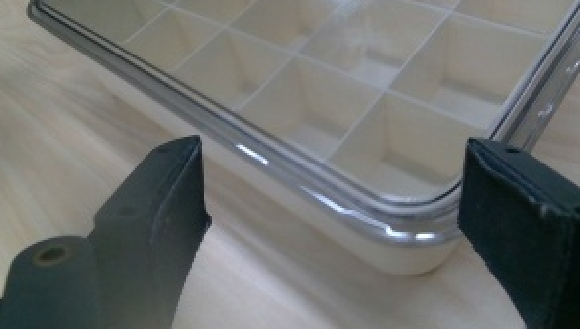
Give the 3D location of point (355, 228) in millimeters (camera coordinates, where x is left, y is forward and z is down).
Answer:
(-21, 139, 20)

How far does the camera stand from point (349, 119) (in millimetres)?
241

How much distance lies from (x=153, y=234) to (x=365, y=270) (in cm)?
15.2

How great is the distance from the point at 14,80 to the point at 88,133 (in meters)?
0.128

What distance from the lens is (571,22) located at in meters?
0.161

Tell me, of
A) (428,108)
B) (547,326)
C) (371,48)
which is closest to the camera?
(547,326)

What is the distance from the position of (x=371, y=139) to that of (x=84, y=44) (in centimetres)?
15.5

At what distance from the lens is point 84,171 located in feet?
0.941

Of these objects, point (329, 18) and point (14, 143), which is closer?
point (329, 18)

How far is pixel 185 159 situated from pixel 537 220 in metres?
0.066

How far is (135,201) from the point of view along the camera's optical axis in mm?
74

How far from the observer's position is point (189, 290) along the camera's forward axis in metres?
0.221

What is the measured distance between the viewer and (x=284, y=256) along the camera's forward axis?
21.9 cm

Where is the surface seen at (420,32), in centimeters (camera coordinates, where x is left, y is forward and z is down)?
(-7.5, 24.3, -7.6)

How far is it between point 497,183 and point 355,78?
134 mm

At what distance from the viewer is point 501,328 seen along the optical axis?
7.05 inches

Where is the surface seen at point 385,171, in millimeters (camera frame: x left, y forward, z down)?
(-51, 231, 4)

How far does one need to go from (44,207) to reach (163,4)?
15.5 centimetres

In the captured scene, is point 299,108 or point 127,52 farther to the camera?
point 299,108

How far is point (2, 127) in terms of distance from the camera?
0.337m

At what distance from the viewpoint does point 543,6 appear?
0.812 feet

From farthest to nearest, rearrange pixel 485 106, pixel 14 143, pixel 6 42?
pixel 6 42
pixel 14 143
pixel 485 106
